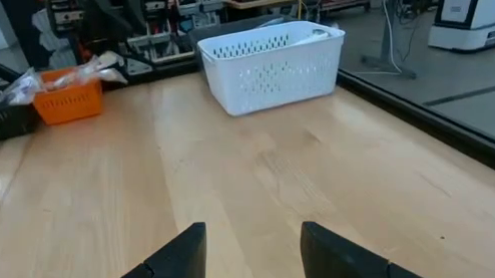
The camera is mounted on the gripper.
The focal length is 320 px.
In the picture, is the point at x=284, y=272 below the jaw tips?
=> Yes.
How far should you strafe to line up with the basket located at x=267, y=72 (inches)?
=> Right by 2.0 inches.
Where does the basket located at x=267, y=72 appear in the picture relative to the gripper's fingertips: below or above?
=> Above.
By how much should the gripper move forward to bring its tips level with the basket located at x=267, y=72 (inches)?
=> 14.4 inches.
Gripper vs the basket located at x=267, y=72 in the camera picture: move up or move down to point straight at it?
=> Up.
